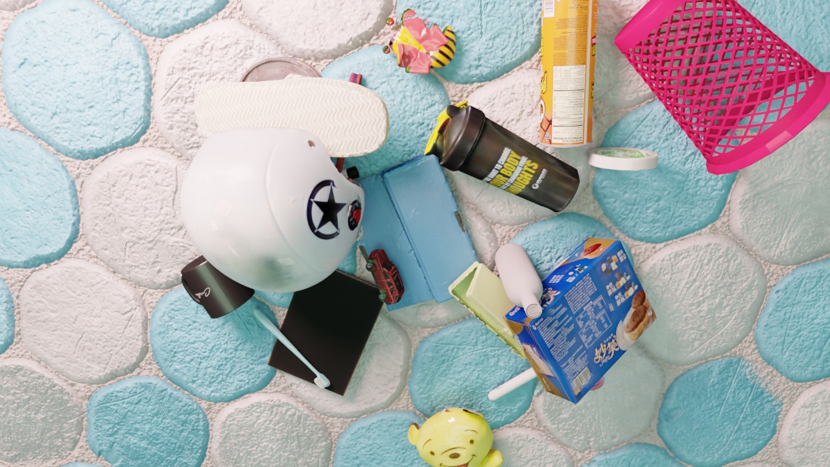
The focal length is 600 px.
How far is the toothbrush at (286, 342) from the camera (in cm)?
98.8
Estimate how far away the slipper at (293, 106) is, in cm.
81.6
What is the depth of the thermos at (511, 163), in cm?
86.2
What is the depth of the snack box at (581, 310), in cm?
89.8
